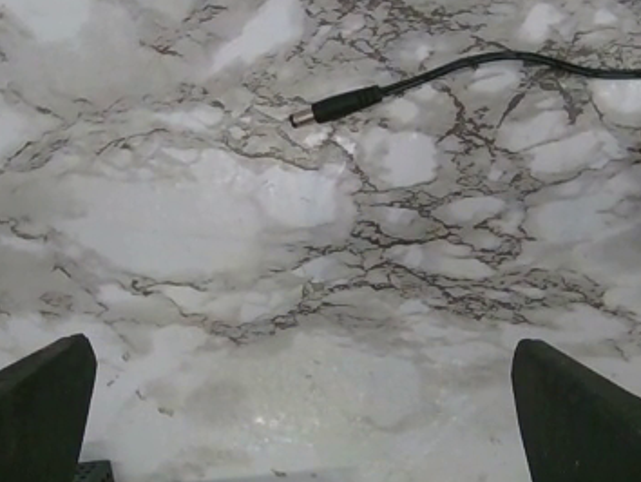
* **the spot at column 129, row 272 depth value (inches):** 11.5
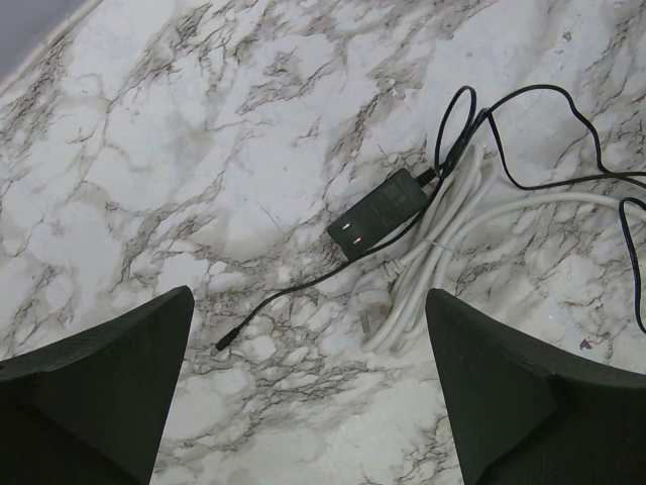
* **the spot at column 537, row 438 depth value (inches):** 2.8
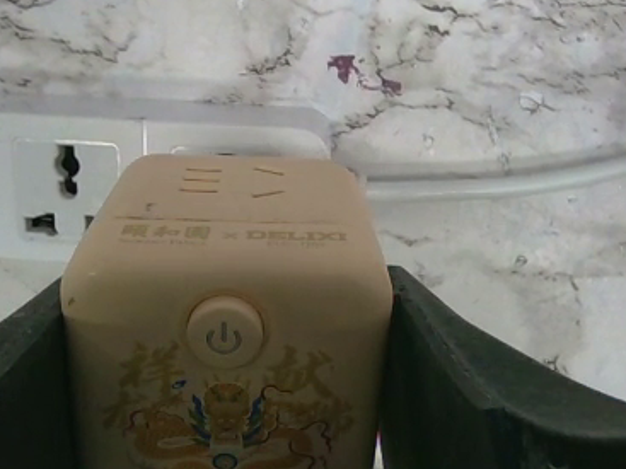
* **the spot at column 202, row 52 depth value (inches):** 8.6
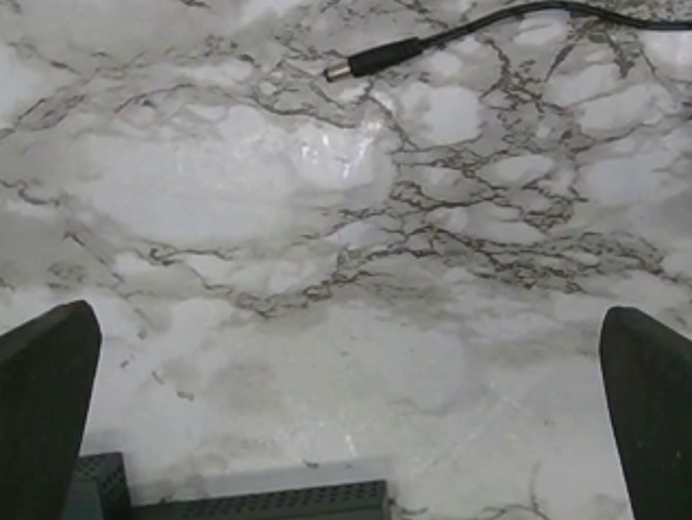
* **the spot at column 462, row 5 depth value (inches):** 11.7
